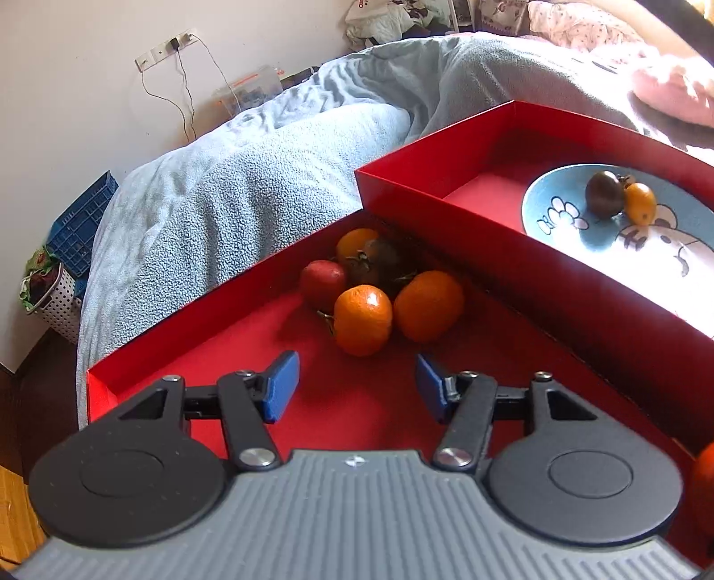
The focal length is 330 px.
Please identify which of point x=358, y=247 and the smaller red box at x=446, y=179 is nearest the camera. Reply in plain English. point x=358, y=247
Could you tell me how far apart the red tomato at x=322, y=282 and the grey-blue blanket at x=232, y=188 really are? Roughly is fine. Reply in plain English. Looks like 15 cm.
In three-dimensional space, how far apart are point x=370, y=305 and point x=174, y=96? Roughly is fine. Reply in plain English. Close to 180 cm.
The blue plate at x=576, y=223 and point x=358, y=247: distance? Roughly is fine. Reply in plain English. Around 18 cm, point to point.
Along the viewing direction, how far away is the dark tomato at x=378, y=262? Roughly is fine. Reply in plain English. Approximately 19 cm.
